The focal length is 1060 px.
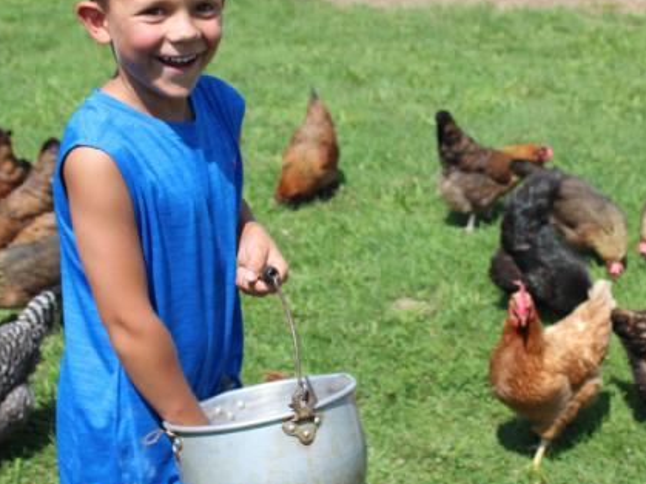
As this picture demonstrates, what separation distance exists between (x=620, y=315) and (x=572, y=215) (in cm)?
135

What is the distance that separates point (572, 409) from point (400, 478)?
774mm

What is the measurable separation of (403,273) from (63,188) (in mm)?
3592

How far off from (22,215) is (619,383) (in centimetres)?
323

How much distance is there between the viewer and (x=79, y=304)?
2456 millimetres

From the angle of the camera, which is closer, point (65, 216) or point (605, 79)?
point (65, 216)

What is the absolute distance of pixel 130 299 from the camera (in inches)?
89.9

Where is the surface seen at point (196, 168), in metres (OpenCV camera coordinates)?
(-0.29, -0.17, 2.42)

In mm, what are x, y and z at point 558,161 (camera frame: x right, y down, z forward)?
(1630, -557, 7187)

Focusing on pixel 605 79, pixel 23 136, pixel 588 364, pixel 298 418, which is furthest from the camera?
pixel 605 79

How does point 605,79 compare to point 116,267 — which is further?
point 605,79

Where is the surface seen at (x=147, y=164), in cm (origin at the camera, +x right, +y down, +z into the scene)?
(-38, -17, 231)

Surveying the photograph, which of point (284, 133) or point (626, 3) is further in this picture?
point (626, 3)

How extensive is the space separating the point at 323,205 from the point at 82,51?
3.98m

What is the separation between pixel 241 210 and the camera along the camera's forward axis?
2.79 metres

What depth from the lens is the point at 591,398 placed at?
14.7 ft

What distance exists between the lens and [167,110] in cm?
242

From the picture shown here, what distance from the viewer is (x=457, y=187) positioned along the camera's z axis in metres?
6.24

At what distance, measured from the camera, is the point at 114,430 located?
8.06 ft

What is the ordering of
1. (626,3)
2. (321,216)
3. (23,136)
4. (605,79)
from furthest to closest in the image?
(626,3) → (605,79) → (23,136) → (321,216)

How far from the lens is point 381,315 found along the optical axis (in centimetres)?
537

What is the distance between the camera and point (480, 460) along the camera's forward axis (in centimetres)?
437

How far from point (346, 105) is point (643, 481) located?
460 centimetres
